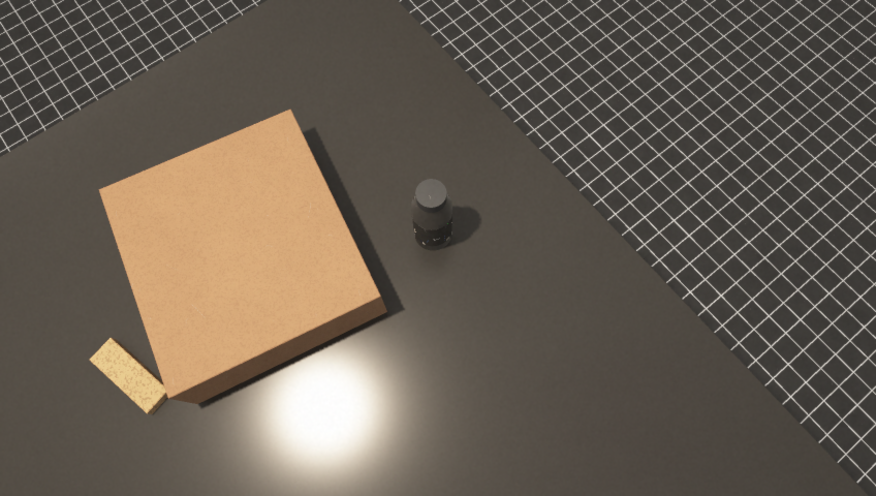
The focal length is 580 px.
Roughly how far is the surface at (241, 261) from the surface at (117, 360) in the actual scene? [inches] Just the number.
6.7

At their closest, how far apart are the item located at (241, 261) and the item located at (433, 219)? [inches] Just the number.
2.5

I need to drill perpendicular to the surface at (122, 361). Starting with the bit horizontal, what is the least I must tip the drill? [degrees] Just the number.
90

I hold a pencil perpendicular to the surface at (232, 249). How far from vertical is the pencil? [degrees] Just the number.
0

